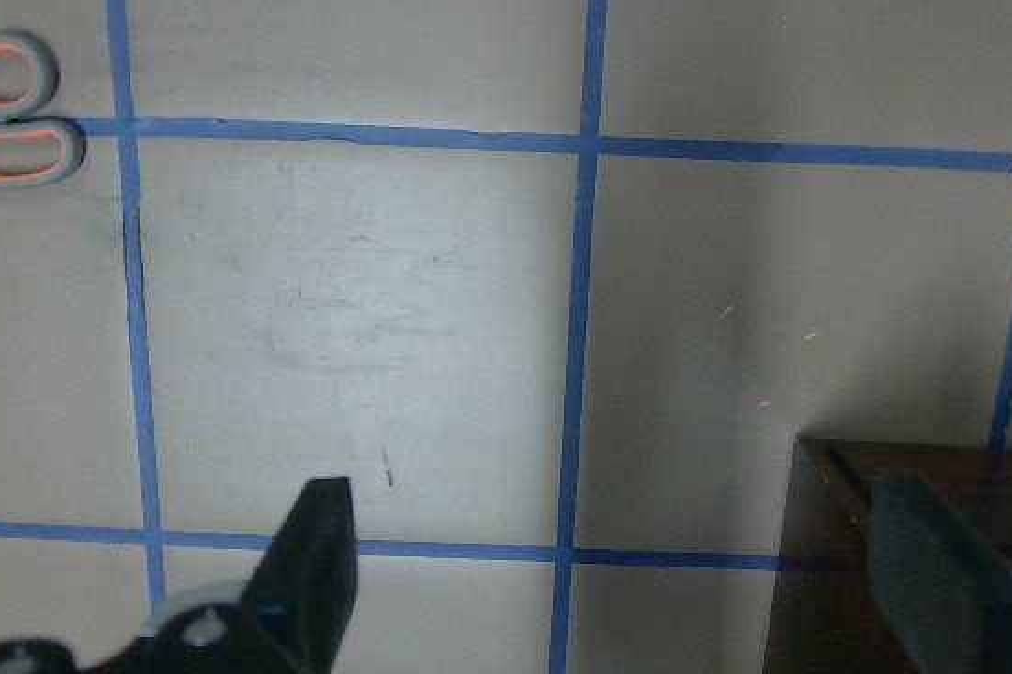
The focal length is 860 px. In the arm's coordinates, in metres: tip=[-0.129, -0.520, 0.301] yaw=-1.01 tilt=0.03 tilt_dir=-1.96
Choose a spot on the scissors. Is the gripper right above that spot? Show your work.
Scissors: at (4, 114)
Spot straight below the gripper: (577, 221)
Gap right in the picture ≈ -0.288 m
Gap up in the picture ≈ 0.060 m
Picture right, in the arm's axes = (cos(yaw), sin(yaw)) = (cos(-1.01), sin(-1.01)) = (0.532, -0.847)
Picture up, in the arm's axes = (-sin(yaw), cos(yaw)) = (0.847, 0.532)
Move = gap right × picture right + gap up × picture up = -0.288 × (0.532, -0.847) + 0.060 × (0.847, 0.532) = (-0.102, 0.276) m
New position = tip + move = (-0.129, -0.520) + (-0.102, 0.276) = (-0.231, -0.244) m
Length of the move = √((-0.102)² + 0.276²) = 0.294 m
Lined up (within 0.02 m)? 0.294 ≥ 0.02, so no
